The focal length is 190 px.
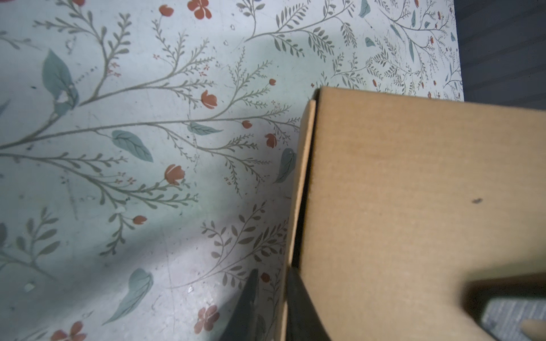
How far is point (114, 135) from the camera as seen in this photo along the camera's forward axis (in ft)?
0.34

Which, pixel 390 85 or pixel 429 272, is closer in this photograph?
pixel 429 272

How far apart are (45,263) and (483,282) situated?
0.20 meters

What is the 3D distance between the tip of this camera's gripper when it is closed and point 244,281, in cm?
6.0

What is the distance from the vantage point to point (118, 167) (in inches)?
4.17

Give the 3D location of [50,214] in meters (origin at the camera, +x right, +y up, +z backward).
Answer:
(-0.107, -0.020, -0.092)

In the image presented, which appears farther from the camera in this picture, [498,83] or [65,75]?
[498,83]

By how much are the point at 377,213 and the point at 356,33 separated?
22.9 cm

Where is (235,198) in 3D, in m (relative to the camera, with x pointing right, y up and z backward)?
(-0.028, -0.020, -0.142)

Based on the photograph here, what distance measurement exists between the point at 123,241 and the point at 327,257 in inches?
4.33

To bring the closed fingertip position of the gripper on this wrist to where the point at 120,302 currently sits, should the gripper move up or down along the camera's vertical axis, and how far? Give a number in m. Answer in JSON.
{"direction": "down", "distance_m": 0.018}

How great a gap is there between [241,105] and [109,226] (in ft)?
0.35

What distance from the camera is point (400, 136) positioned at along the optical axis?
89 millimetres

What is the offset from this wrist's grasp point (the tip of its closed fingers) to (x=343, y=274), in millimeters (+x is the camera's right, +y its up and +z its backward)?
(33, 5, 5)

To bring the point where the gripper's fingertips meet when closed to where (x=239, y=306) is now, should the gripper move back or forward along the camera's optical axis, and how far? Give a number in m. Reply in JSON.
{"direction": "back", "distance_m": 0.025}

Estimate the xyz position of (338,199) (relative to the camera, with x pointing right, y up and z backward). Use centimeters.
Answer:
(3.1, -1.3, -9.1)

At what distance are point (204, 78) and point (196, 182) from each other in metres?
0.07

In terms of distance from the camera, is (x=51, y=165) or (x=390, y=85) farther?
(x=390, y=85)

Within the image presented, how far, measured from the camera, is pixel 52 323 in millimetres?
91

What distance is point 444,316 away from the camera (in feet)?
0.29

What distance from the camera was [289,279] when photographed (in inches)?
3.42

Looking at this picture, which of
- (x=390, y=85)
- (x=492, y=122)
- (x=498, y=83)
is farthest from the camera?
(x=498, y=83)

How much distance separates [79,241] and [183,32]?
12.8 centimetres

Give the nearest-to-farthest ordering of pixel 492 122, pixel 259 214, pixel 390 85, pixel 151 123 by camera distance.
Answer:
pixel 492 122, pixel 151 123, pixel 259 214, pixel 390 85

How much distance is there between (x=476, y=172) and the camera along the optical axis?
87 millimetres

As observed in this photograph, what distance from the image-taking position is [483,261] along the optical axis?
88 mm

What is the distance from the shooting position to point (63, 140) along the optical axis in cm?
9.5
